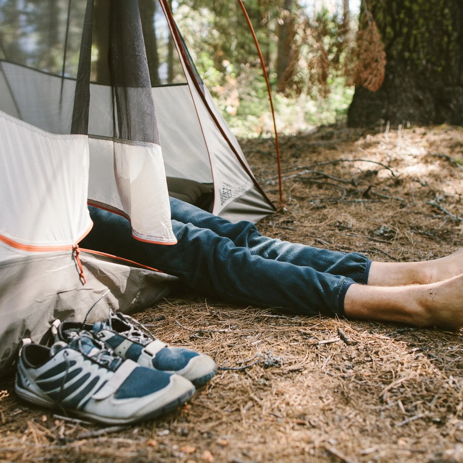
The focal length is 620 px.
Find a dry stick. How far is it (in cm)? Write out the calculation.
Location: (335, 162)
Edge pixels: (265, 180), (388, 166)
Apparent size = √((388 - 265)² + (180 - 166)²) = 124 px
Real size ≈ 44.5 cm
Depth = focal length · real size / apparent size = 620 · 44.5 / 124 = 222.5 cm
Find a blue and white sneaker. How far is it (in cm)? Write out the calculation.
Location: (97, 383)
Edge pixels: (17, 366), (187, 399)
Apparent size = √((187 - 17)² + (399 - 366)²) = 173 px
Real size ≈ 27.0 cm
Depth = focal length · real size / apparent size = 620 · 27.0 / 173 = 96.8 cm
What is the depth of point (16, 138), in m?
1.050
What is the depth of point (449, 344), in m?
1.107
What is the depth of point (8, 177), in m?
1.037
